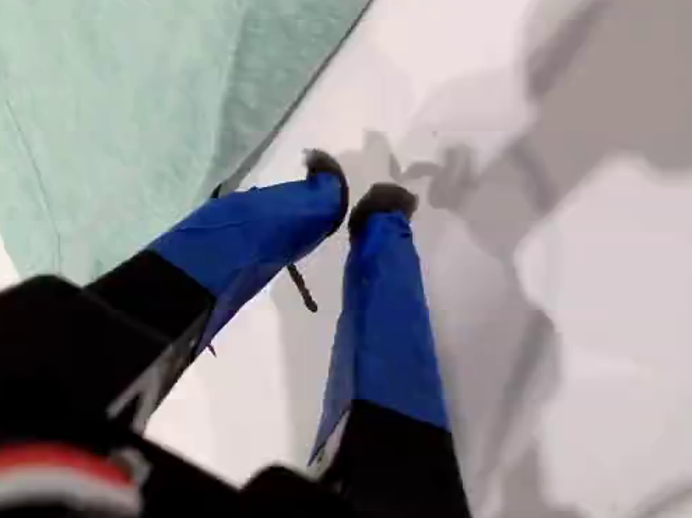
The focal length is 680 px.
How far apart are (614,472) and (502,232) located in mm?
72

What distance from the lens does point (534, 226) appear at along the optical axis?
0.185m

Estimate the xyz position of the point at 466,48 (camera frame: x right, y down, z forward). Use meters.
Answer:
(0.032, -0.056, 0.184)

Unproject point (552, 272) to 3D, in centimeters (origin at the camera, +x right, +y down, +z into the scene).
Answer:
(5.6, 0.4, 18.5)

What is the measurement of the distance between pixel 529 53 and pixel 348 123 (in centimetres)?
5.7

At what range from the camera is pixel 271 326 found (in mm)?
226

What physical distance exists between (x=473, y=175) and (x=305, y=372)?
3.25 inches

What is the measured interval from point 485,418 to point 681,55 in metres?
0.108

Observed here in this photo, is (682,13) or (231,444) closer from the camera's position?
(682,13)

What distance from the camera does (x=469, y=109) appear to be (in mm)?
187

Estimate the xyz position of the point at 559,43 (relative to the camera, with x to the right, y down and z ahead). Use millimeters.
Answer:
(54, -54, 172)

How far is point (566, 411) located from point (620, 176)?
0.214 ft

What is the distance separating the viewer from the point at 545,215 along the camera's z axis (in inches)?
7.19

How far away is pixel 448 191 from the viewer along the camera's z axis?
19.7 cm

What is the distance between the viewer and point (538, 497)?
0.638ft

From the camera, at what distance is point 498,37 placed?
179mm

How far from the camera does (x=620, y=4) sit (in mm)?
165

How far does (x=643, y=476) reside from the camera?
0.181m

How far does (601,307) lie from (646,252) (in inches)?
0.72

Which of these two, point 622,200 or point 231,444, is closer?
point 622,200
